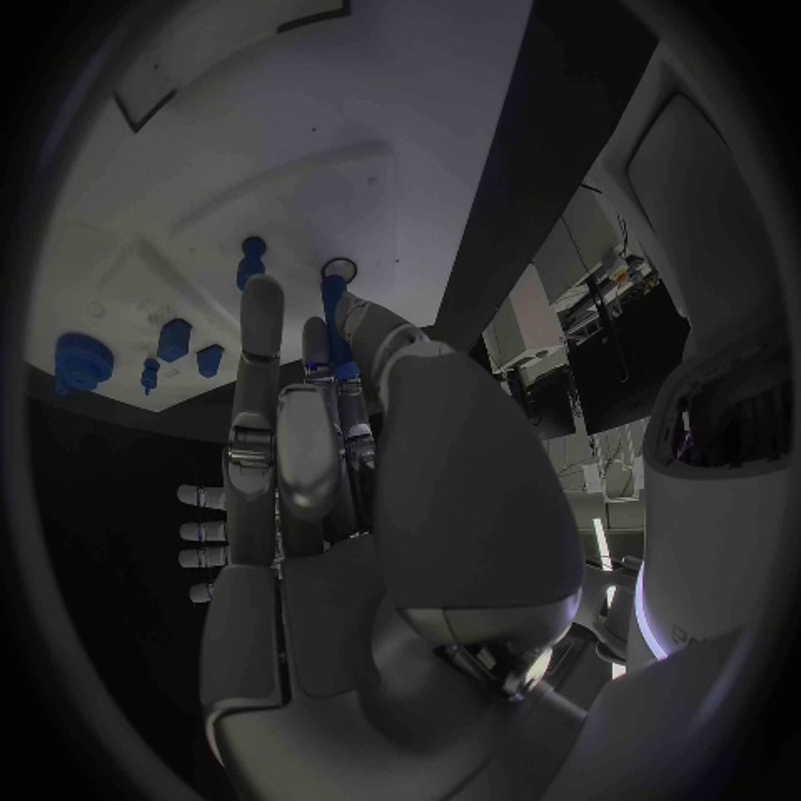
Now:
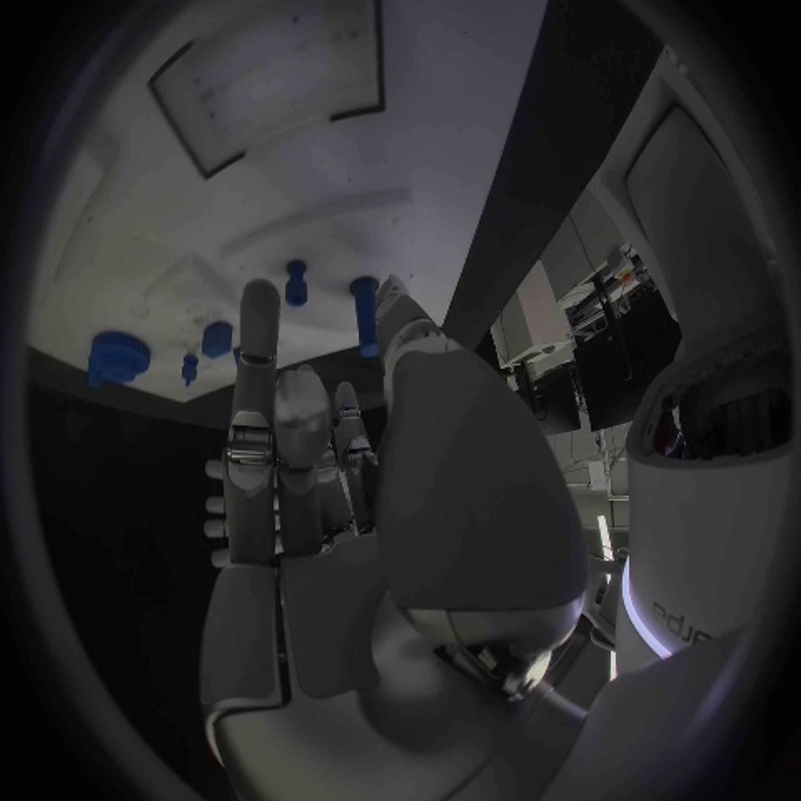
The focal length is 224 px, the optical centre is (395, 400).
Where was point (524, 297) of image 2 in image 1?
[516, 301]
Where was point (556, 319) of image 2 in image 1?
[549, 323]
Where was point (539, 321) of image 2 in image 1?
[532, 325]
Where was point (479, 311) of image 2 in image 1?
[475, 308]
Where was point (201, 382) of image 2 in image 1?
[165, 390]
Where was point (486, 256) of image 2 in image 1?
[484, 240]
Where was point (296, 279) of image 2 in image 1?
[252, 261]
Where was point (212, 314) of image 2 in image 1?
[167, 310]
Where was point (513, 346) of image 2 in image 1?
[505, 351]
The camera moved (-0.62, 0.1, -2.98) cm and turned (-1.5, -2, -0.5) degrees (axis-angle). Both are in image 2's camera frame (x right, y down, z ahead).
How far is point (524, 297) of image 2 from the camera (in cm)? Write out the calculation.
Same point in image 1: (516, 301)
Lens distortion: too large to triangulate
Depth by eye ~ 126.9 cm
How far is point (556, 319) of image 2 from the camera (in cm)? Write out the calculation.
Same point in image 1: (549, 323)
Lens distortion: too large to triangulate
Depth by eye ~ 126.5 cm
